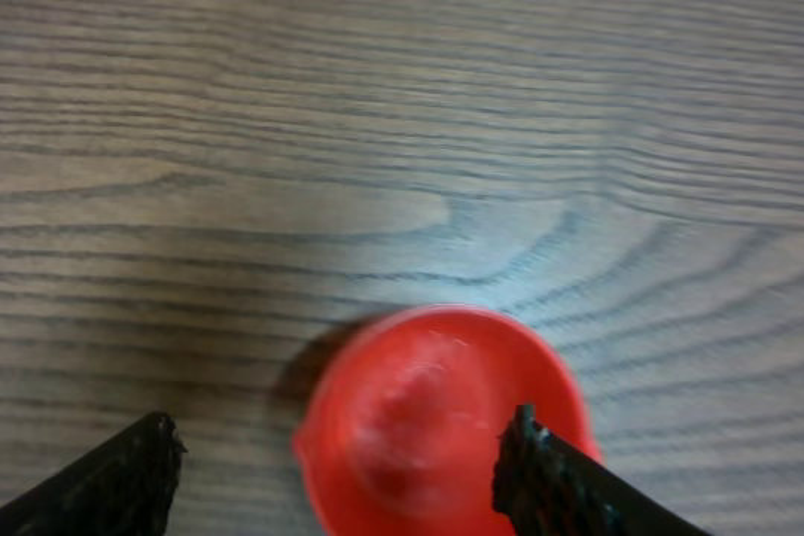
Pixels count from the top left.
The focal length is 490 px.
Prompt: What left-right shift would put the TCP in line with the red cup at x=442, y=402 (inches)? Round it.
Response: About 1 in to the right.

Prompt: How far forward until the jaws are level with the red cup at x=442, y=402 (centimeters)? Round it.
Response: Close to 3 cm.

